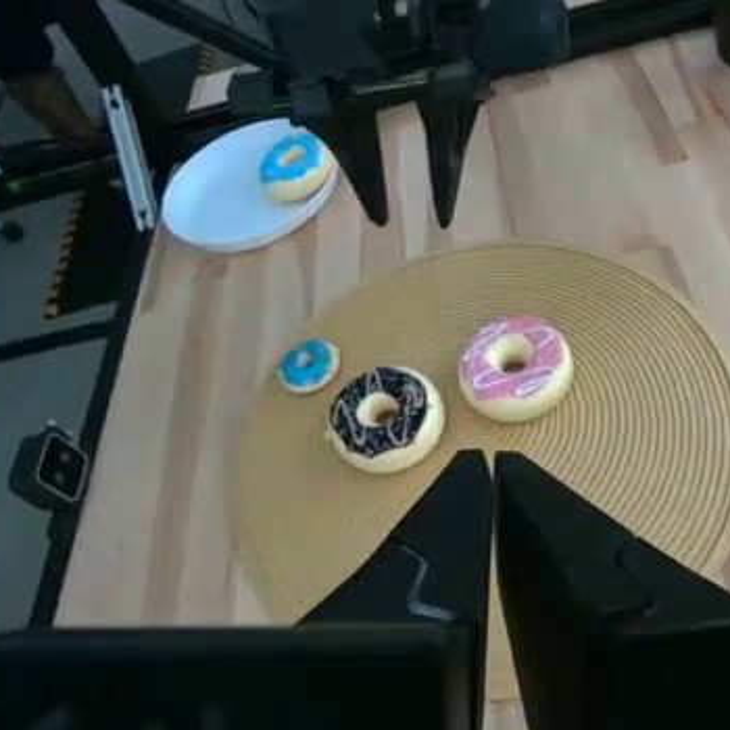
When the blue-iced donut located at (307, 368) is pulled away from the pink donut located at (497, 382), which side of the blue-iced donut located at (307, 368) goes last, left or right?
[1] right
[2] left
Answer: 1
Coming at the pink donut located at (497, 382) from the side opposite the blue-iced donut located at (307, 368): is that the left or right in the camera image?
[1] left
[2] right
Answer: 2
